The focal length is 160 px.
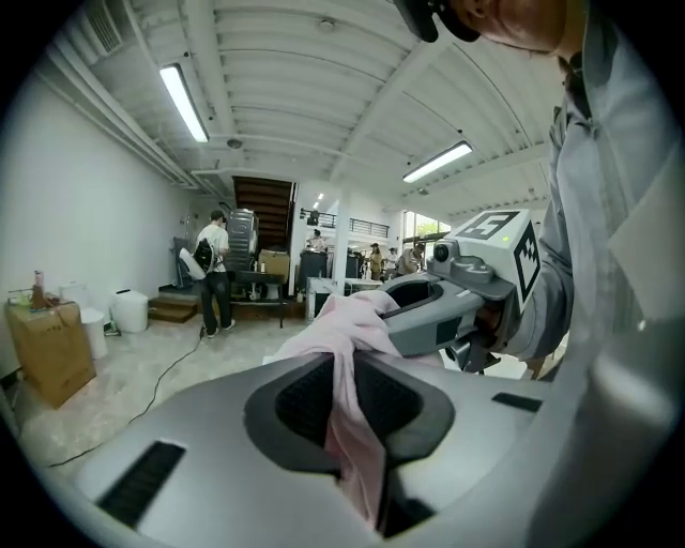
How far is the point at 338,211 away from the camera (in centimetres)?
304.5

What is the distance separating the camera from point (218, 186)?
293.4 centimetres

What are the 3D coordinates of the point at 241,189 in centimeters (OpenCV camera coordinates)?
(-215.2, -178.5, 289.5)

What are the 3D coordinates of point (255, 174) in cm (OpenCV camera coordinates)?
(-162.5, -184.5, 253.2)

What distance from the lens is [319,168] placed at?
2.754 metres

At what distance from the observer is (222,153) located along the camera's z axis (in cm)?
205.2

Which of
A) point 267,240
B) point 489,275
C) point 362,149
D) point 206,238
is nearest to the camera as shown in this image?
point 489,275

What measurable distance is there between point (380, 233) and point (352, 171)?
2.839 meters

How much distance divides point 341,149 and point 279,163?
3.976 feet

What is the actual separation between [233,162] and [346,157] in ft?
7.026

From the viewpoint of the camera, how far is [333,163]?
8.393ft

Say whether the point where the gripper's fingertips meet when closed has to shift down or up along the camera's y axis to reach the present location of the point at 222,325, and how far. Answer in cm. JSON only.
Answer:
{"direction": "down", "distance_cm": 72.0}

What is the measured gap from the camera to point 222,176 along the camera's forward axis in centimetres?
246.8

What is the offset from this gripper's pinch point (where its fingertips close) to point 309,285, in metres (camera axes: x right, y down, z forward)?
(-0.541, 0.142, 2.510)

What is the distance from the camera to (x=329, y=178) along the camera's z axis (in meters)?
2.832

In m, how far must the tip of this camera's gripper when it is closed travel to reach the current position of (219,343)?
2.302

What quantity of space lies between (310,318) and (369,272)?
5.537 feet

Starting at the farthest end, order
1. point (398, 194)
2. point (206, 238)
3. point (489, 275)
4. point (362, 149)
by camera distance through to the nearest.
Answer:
point (398, 194)
point (362, 149)
point (206, 238)
point (489, 275)

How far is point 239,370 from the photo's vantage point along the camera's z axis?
1.247m

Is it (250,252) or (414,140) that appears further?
(250,252)

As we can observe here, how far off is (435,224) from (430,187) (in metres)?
3.163

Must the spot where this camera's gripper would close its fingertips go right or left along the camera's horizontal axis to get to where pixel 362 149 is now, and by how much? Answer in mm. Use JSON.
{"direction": "right", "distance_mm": 302}

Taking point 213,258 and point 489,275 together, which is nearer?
point 489,275

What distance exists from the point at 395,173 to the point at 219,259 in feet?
9.951

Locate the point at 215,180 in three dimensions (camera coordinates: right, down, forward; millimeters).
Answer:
(-2702, -1994, 2640)

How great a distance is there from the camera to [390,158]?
2265 millimetres

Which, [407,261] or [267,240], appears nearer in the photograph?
[407,261]
